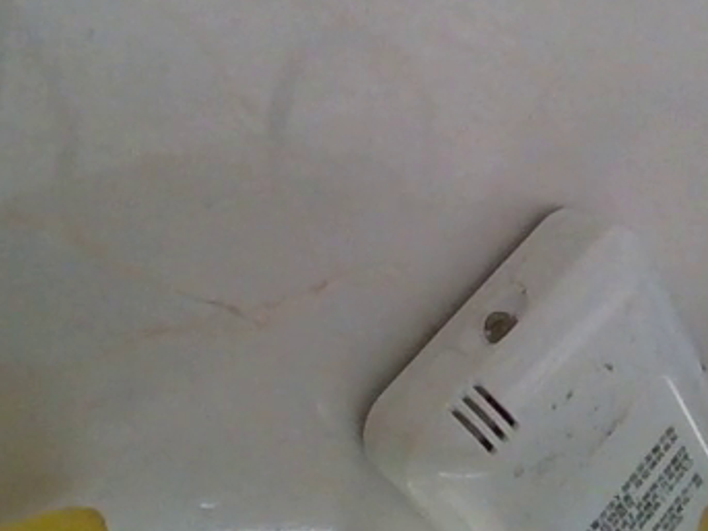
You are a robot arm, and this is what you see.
**Question:** So how far away from us is the spot at (36,236) in this picture?
**Answer:** 9.4 cm

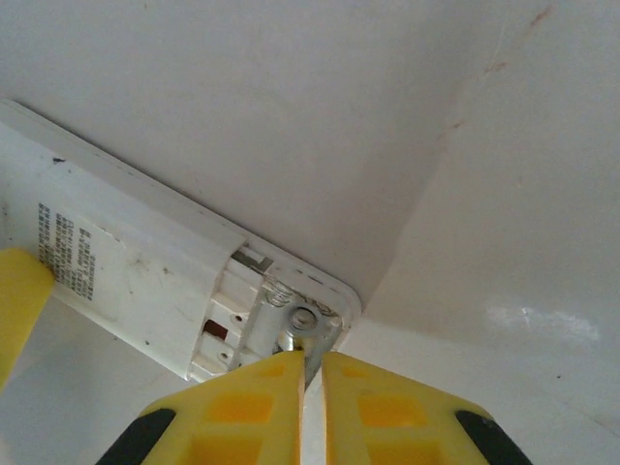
**Question:** So how far away from us is the spot at (139,418) in this picture?
**Answer:** 6.2 cm

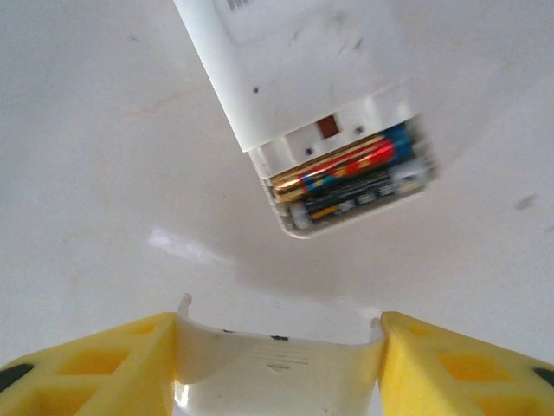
**Question:** So how far away from us is the spot at (59,139) in this picture?
**Answer:** 12.3 cm

